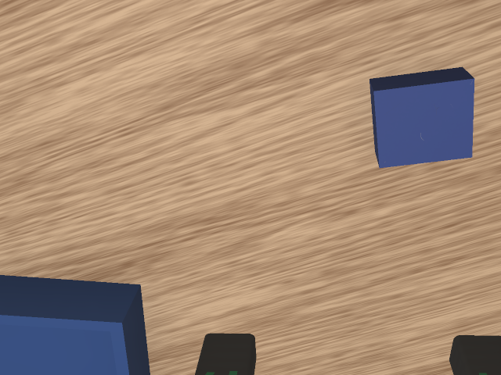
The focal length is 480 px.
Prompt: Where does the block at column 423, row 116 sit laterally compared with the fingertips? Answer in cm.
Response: 2.7 cm right, approximately.

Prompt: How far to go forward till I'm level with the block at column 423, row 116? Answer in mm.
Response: 71 mm more.

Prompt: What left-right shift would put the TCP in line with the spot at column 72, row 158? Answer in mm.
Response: 101 mm left, approximately.

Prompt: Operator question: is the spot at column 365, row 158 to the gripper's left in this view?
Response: No.

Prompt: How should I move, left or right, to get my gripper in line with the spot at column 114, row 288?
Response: It's left for the spot at column 114, row 288.

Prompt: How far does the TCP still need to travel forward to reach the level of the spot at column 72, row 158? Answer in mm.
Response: 85 mm from the fingertips.

